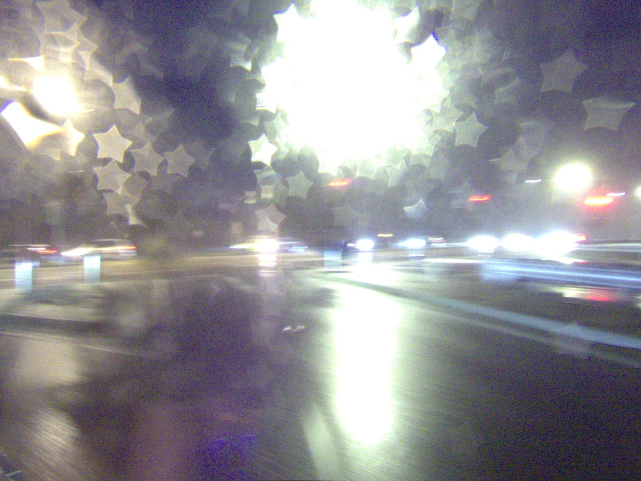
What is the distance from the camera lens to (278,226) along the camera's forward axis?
2173 inches

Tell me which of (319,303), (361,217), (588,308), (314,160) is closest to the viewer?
(588,308)

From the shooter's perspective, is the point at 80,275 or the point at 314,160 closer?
the point at 314,160

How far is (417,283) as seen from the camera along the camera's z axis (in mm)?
10861

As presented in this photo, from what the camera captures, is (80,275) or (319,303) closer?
(319,303)

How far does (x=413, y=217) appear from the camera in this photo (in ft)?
225

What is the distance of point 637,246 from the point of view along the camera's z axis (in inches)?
783

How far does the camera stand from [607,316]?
594 cm

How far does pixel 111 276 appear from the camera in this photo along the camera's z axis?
1650 centimetres

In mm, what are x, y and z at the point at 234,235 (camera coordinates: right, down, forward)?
(-9247, -520, 42325)

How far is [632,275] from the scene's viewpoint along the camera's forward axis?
19.3 ft

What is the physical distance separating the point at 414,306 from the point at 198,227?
1722 inches

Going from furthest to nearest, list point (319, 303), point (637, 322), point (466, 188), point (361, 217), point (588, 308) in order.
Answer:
1. point (361, 217)
2. point (466, 188)
3. point (319, 303)
4. point (588, 308)
5. point (637, 322)

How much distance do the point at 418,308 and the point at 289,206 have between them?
184 ft

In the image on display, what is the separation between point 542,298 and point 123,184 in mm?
50778

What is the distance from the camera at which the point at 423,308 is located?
7.86m

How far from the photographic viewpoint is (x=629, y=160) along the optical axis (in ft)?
76.1

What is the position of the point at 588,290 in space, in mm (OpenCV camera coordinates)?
(4754, 858, 7406)

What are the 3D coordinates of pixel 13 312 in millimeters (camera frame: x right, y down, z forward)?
(-5949, 1360, 7423)

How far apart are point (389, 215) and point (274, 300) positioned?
2407 inches

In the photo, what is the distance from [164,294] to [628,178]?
25153 millimetres

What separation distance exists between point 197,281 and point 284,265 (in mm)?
7681

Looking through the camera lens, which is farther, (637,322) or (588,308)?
(588,308)
